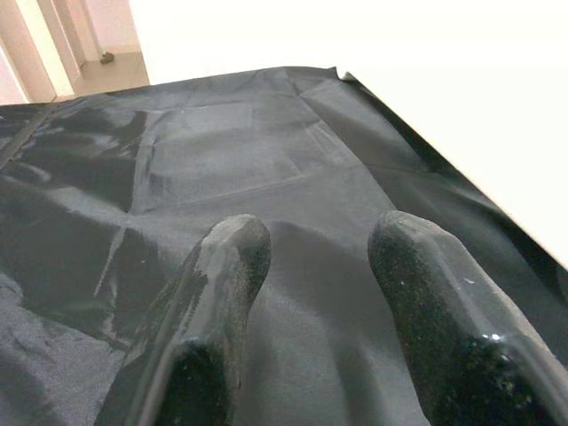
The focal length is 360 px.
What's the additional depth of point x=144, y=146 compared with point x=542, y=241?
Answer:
12.1 cm
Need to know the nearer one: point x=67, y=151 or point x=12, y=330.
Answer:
Point x=12, y=330
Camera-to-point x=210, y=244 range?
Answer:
7.5 cm
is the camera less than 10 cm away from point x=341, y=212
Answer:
Nope
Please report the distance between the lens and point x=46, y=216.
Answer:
25.2 cm
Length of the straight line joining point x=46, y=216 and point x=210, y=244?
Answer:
23.5 cm
